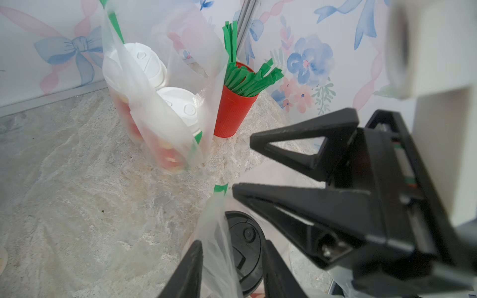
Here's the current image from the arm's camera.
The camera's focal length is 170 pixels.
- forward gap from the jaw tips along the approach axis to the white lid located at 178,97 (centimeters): 19.1
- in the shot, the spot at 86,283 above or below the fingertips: below
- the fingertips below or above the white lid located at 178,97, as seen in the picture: below
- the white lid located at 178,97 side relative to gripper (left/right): left
